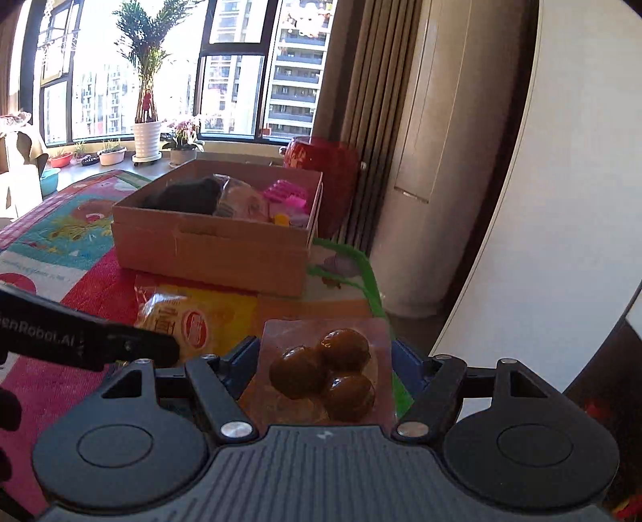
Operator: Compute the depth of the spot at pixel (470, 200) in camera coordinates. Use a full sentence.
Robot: The spot at pixel (470, 200) sits 867 millimetres from the camera.
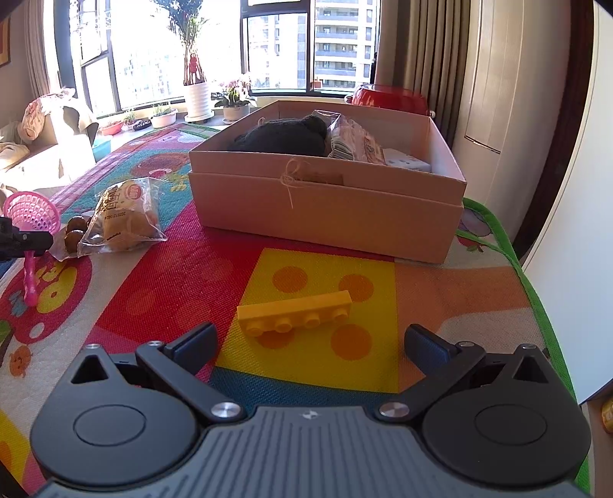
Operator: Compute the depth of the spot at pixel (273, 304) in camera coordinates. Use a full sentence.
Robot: The spot at pixel (273, 304) sits 151 millimetres from the camera.
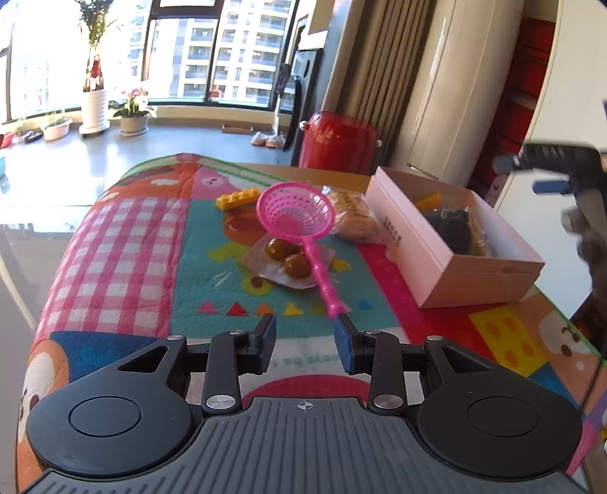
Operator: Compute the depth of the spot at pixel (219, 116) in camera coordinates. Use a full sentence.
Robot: The spot at pixel (219, 116) sits 2375 millimetres from the camera.
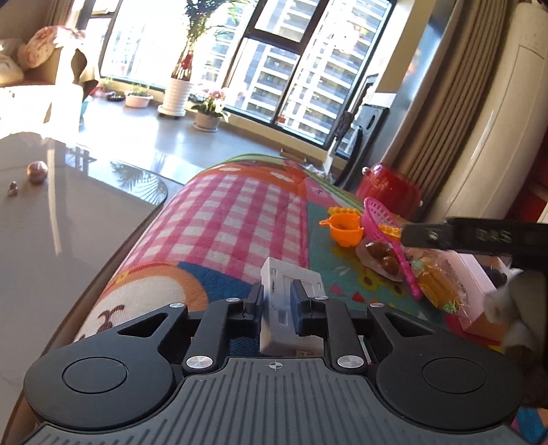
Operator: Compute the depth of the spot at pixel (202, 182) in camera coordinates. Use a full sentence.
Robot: The spot at pixel (202, 182) sits 330 millimetres from the camera.
